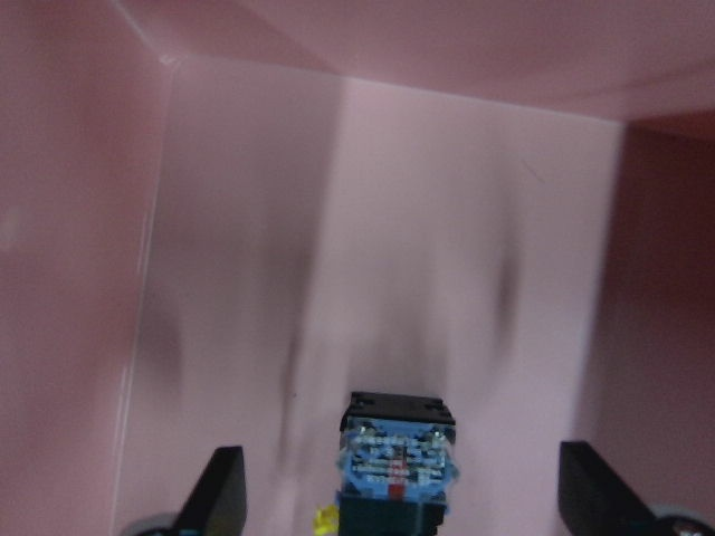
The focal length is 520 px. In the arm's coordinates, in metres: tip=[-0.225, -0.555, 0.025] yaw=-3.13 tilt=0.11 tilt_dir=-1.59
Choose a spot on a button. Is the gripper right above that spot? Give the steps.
Button: pixel (397, 462)
Spot straight below the gripper: (398, 456)
Error right in the picture ≈ -0.001 m
Error up in the picture ≈ 0.001 m
Picture right, in the arm's axes = (cos(yaw), sin(yaw)) = (cos(-3.13), sin(-3.13)) = (-1.000, -0.012)
Picture up, in the arm's axes = (-sin(yaw), cos(yaw)) = (0.012, -1.000)
Move = error right × picture right + error up × picture up = -0.001 × (-1.000, -0.012) + 0.001 × (0.012, -1.000) = (0.001, -0.001) m
New position = tip + move = (-0.225, -0.555) + (0.001, -0.001) = (-0.224, -0.556) m
Distance to move = √(0.001² + (-0.001)²) = 0.001 m
Lined up (within 0.02 m)? 0.001 < 0.02, so yes
